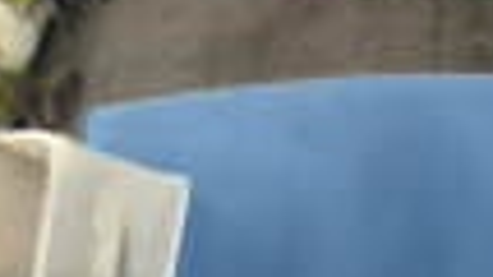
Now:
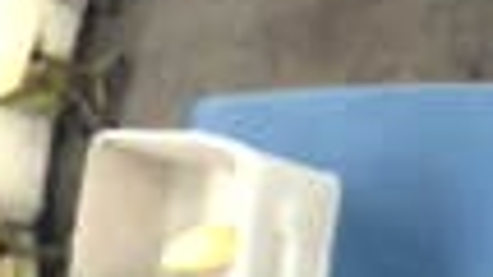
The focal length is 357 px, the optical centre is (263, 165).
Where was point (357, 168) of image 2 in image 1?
[215, 171]
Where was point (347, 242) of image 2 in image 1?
[199, 247]
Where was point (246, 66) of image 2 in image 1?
[186, 86]
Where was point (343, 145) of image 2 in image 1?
[205, 148]
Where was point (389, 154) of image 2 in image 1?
[242, 156]
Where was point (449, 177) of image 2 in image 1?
[297, 179]
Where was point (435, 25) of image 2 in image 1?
[368, 47]
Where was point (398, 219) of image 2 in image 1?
[246, 223]
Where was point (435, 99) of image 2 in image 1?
[290, 98]
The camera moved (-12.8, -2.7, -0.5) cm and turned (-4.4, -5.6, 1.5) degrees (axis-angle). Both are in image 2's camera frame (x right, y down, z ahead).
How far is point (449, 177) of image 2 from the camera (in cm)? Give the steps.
Match in image 1: (297, 179)
Lens distortion: too large to triangulate
Depth ≈ 34.9 cm
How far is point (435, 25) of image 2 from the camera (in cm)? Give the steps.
Match in image 1: (368, 47)
Lens distortion: too large to triangulate
Depth ≈ 109.5 cm
